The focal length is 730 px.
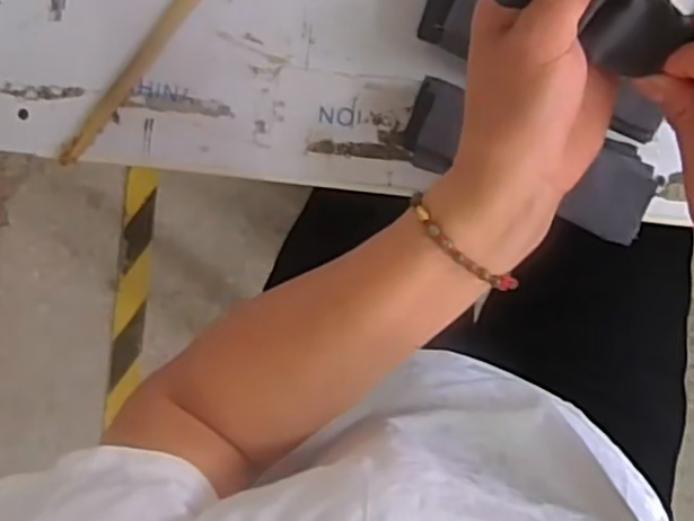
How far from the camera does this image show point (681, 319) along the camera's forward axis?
60.0 cm

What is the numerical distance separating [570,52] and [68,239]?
1.197m

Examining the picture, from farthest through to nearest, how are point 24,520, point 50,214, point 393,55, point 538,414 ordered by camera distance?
point 50,214 → point 393,55 → point 538,414 → point 24,520

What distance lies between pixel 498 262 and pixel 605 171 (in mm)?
159

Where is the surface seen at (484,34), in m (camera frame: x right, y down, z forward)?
(0.062, -0.102, 0.323)

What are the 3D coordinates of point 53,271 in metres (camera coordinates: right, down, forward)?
(-0.535, 0.017, 1.344)

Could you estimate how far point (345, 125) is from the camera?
511mm

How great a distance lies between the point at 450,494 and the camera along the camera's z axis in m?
0.313

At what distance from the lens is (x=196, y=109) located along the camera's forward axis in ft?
1.694

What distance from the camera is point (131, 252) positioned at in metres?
1.332

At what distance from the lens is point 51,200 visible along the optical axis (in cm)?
132.6

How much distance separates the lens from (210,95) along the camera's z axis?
514 mm

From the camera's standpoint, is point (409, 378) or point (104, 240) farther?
point (104, 240)

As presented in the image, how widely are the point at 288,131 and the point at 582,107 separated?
0.239 m

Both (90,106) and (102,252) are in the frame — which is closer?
(90,106)

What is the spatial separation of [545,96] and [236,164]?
26.4 cm

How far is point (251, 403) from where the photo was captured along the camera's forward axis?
0.373 meters

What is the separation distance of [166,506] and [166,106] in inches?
12.02

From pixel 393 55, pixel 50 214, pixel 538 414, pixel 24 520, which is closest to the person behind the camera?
pixel 24 520

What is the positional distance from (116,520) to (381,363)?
145 millimetres

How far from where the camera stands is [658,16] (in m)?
0.314

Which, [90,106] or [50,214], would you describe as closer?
[90,106]

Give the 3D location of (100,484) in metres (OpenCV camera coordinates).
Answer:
(-0.103, 0.093, 0.314)
